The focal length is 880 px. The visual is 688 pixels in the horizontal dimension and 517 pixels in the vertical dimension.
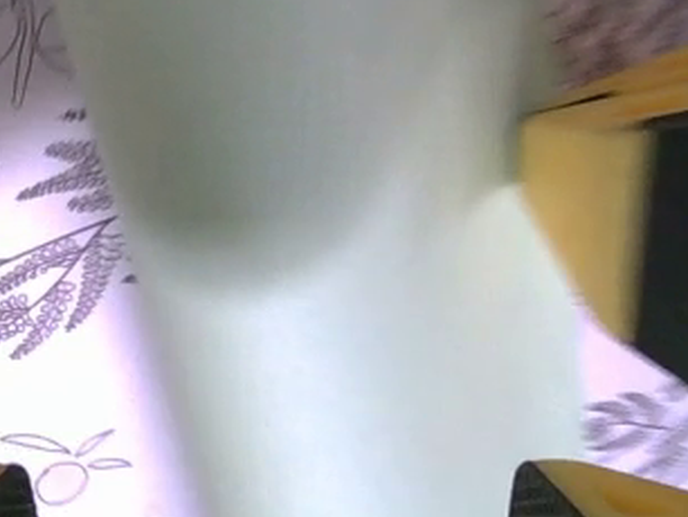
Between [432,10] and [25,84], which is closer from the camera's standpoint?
[25,84]

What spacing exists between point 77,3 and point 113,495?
83mm

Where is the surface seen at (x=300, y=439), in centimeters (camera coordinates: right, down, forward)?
(-0.8, 3.3, 16.4)

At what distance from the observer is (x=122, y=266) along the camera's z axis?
0.452ft

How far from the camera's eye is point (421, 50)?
0.149 metres

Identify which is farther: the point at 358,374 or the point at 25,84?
the point at 358,374

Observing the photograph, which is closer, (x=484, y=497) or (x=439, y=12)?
(x=439, y=12)

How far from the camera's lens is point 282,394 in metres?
0.158

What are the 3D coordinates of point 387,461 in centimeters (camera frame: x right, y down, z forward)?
(0.8, 3.9, 17.6)

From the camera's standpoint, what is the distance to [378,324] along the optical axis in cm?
16.3

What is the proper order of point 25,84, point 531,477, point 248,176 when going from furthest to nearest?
1. point 248,176
2. point 25,84
3. point 531,477

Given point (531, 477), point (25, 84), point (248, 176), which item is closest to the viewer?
point (531, 477)

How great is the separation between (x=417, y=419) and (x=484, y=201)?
4.4 centimetres

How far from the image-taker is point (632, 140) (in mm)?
126

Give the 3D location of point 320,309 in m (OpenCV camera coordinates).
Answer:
(-0.004, 0.009, 0.156)

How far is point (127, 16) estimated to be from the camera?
0.408 feet

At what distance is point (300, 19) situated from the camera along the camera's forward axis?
0.449 ft

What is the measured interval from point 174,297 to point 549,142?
67mm

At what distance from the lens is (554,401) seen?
194mm

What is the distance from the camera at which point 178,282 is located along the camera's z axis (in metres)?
0.143

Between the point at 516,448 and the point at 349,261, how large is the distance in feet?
0.212

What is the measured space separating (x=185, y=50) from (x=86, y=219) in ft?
0.099

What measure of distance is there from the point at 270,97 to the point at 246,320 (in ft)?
0.125
